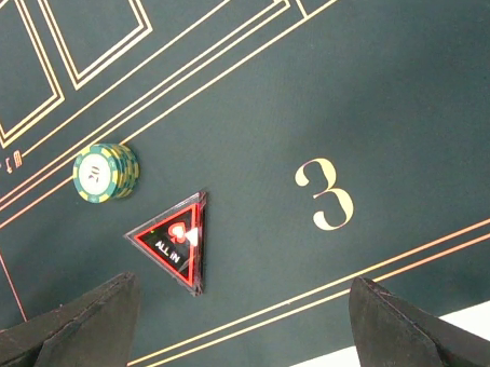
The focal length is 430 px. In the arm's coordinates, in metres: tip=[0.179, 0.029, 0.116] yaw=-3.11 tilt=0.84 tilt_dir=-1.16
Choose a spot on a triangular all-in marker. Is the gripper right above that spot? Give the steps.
Triangular all-in marker: at (172, 239)
Going straight down, the gripper lands at: (321, 241)
Offset right in the image ≈ -0.102 m
Offset up in the image ≈ -0.004 m
Image right, in the arm's axes = (cos(yaw), sin(yaw)) = (cos(-3.11), sin(-3.11)) = (-1.000, -0.032)
Image up, in the arm's axes = (-sin(yaw), cos(yaw)) = (0.032, -1.000)
Move = offset right × image right + offset up × image up = -0.102 × (-1.000, -0.032) + (-0.004) × (0.032, -1.000) = (0.102, 0.007) m
New position = tip + move = (0.179, 0.029) + (0.102, 0.007) = (0.281, 0.036) m
Length of the move = √(0.102² + 0.007²) = 0.102 m
Lined up (within 0.02 m)? 0.102 ≥ 0.02, so no
